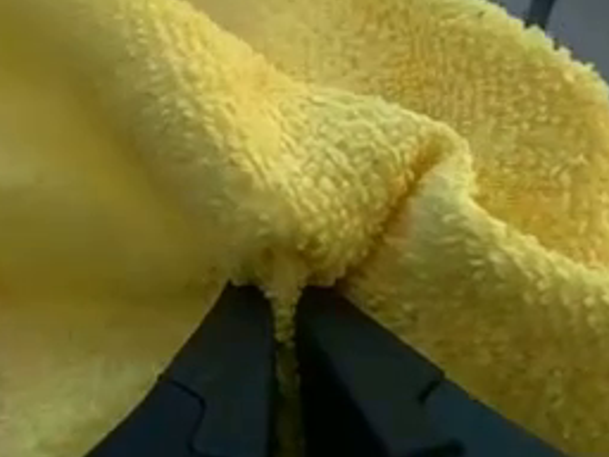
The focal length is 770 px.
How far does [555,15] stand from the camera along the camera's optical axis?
2.11m

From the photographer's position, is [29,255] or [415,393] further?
[29,255]

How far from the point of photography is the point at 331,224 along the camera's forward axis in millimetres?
104

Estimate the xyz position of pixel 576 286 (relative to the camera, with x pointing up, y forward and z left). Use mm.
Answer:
(-7, 104, -34)

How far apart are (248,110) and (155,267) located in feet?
0.09

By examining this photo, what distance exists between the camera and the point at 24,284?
12.3 cm

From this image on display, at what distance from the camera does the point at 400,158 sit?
109mm

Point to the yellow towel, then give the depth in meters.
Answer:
(279, 258), 0.103 meters

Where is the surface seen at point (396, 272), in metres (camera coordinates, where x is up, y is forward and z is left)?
(-0.006, 0.105, -0.012)

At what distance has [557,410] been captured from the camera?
0.11 m

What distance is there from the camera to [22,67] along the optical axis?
0.12m

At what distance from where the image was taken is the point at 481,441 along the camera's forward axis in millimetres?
66

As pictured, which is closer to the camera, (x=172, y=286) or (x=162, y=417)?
(x=162, y=417)

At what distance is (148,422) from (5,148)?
0.07m

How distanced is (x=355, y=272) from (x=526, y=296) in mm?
22

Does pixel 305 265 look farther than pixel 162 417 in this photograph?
Yes

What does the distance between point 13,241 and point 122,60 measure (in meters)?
0.04

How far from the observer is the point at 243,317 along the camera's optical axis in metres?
0.09
